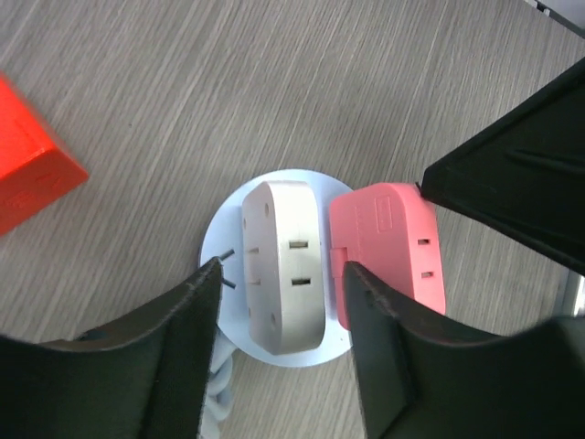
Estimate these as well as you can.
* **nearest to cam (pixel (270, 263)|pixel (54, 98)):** pixel (270, 263)
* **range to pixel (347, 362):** 21.4 centimetres
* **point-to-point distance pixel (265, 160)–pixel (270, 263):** 9.8 centimetres
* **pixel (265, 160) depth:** 21.5 centimetres
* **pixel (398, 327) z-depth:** 8.0 centimetres
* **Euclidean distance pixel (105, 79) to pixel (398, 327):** 20.1 centimetres
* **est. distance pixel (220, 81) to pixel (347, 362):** 18.4 centimetres
